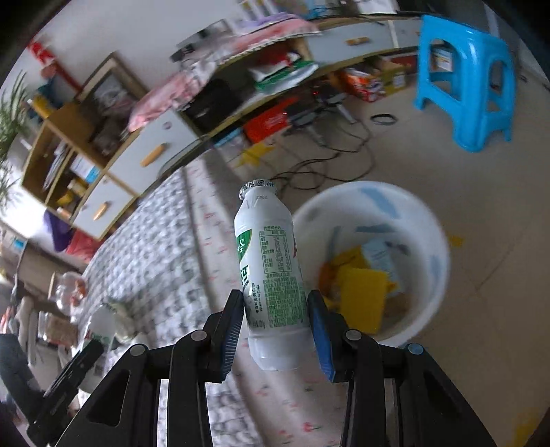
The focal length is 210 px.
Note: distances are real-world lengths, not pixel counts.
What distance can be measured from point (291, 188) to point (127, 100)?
34.82 inches

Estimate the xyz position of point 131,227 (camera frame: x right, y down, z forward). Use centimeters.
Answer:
(-34.5, -3.4, 42.1)

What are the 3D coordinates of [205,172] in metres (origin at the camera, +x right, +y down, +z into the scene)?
(-0.137, -0.134, 0.379)

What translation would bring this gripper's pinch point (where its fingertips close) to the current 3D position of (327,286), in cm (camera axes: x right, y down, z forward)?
(8.2, 3.5, 19.9)

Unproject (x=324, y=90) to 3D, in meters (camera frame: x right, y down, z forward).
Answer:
(0.199, -0.626, 0.698)

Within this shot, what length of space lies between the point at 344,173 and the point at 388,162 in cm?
15.7

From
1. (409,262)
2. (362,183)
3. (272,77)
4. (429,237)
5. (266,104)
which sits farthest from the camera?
(266,104)

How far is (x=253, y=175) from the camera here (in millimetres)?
795

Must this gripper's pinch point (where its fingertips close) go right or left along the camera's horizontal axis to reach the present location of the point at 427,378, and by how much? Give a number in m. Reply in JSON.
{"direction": "right", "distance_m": 0.052}

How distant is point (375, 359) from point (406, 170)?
66.3 centimetres

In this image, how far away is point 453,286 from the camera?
36.6cm

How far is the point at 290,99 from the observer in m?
0.77

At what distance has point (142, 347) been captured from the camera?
6.4cm

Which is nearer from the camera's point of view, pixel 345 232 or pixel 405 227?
pixel 405 227

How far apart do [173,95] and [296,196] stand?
584 millimetres

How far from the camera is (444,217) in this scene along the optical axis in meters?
0.44

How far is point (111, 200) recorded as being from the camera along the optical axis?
72.9 centimetres

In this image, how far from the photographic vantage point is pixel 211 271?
0.861ft

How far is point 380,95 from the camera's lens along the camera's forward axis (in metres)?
0.71

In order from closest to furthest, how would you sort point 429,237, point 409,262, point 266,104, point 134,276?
point 429,237, point 409,262, point 134,276, point 266,104

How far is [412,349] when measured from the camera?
6.2cm

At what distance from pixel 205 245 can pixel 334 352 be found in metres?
0.25

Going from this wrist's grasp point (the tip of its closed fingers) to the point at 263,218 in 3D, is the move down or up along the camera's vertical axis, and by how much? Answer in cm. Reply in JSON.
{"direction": "up", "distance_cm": 5.0}

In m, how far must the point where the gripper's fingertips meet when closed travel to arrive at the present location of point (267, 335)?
0.03

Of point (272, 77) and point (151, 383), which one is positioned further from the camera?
point (272, 77)

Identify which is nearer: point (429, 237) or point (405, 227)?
point (429, 237)

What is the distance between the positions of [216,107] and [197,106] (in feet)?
0.24
